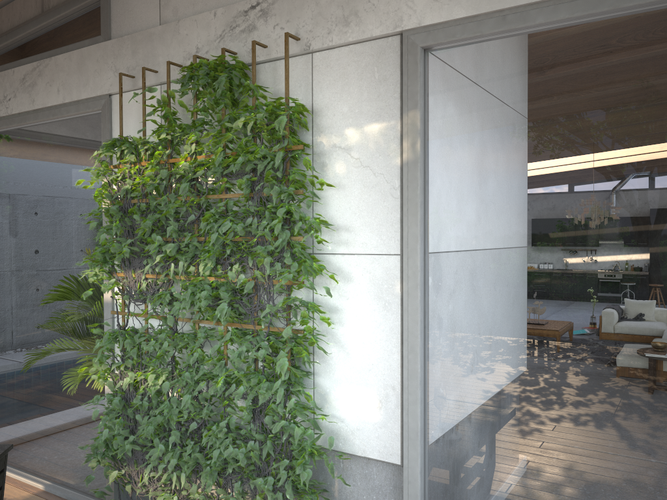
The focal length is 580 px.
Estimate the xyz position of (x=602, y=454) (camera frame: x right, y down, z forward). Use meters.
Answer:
(1.00, 0.76, 2.15)

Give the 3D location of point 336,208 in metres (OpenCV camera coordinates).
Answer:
(0.01, -0.20, 2.72)

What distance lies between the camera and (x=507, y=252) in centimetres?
232

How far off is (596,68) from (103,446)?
3.15 m

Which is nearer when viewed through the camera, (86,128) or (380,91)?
(380,91)

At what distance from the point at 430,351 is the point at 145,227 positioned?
5.21 feet

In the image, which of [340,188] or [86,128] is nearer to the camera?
[340,188]

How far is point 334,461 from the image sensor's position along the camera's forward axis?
2.84m

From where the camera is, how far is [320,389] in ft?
9.17

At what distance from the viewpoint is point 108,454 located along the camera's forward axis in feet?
11.1

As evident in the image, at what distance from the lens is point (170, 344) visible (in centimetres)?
298

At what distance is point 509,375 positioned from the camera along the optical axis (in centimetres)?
233

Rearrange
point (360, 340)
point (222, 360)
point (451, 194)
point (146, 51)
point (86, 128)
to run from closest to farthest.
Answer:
point (451, 194), point (360, 340), point (222, 360), point (146, 51), point (86, 128)

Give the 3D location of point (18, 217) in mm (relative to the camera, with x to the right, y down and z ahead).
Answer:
(-2297, -235, 4214)

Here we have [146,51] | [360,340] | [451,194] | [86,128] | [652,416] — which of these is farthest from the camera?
[86,128]

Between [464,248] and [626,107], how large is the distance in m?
0.79

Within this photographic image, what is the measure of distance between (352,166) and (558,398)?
4.32ft

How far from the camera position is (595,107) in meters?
2.14

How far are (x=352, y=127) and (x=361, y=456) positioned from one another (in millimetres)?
1524

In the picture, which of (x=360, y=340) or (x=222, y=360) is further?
(x=222, y=360)

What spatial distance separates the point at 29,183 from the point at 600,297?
3.79 metres

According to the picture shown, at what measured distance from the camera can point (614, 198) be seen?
6.92 feet

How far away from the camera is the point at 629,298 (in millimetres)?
2089
